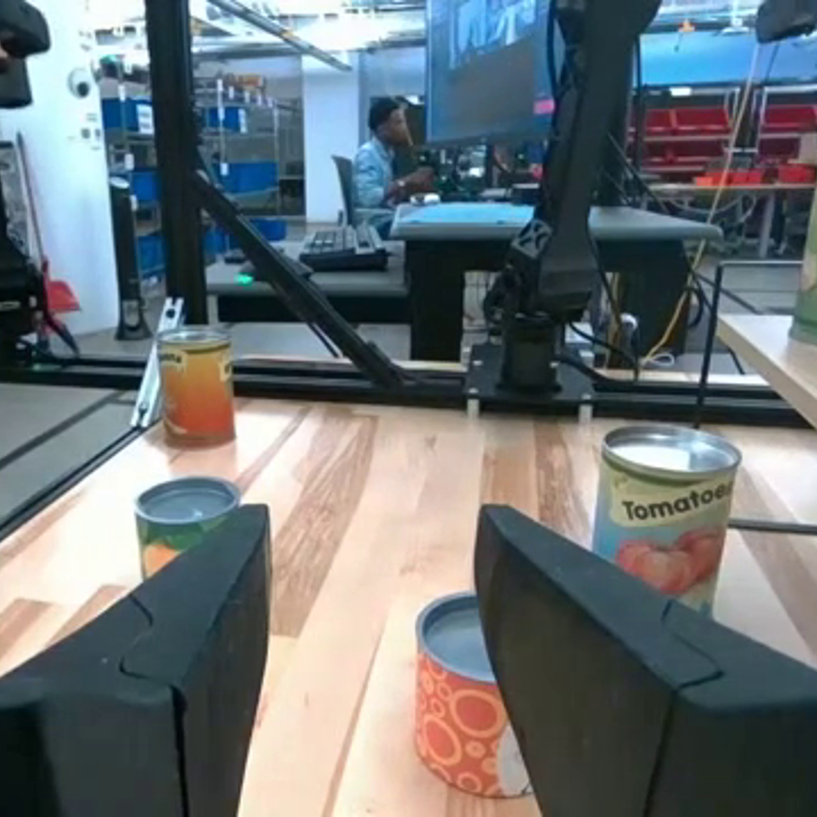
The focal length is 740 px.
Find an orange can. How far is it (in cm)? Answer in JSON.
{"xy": [194, 350], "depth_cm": 64.7}
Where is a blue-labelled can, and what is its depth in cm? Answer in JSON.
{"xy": [668, 466], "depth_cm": 36.8}
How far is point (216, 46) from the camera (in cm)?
429.2
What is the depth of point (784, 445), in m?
0.650
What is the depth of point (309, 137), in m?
4.300
